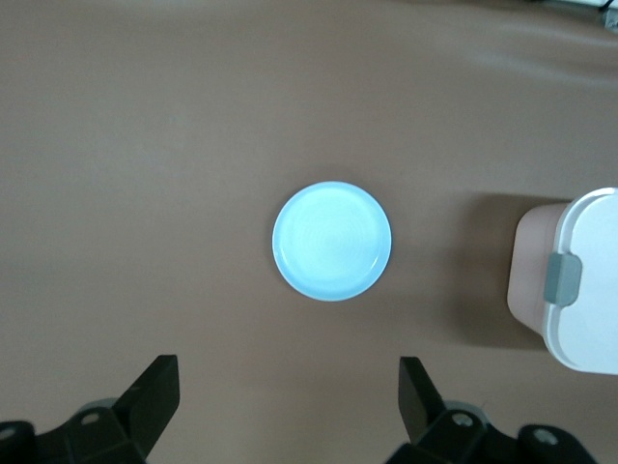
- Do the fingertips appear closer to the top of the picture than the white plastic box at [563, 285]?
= no
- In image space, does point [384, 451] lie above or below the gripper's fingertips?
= below
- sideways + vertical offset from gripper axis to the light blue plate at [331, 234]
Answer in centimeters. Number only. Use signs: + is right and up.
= 4.1, 2.7
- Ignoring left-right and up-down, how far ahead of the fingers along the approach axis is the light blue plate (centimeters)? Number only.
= 43.8
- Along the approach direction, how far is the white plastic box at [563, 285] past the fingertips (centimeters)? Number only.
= 29.6
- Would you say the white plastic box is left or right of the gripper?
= right
